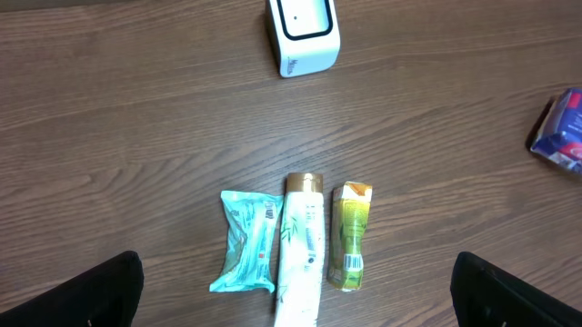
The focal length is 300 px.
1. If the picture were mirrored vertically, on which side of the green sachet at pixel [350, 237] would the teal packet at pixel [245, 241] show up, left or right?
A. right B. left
B. left
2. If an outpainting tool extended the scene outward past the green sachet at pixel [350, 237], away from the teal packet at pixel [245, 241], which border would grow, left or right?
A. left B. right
B. right
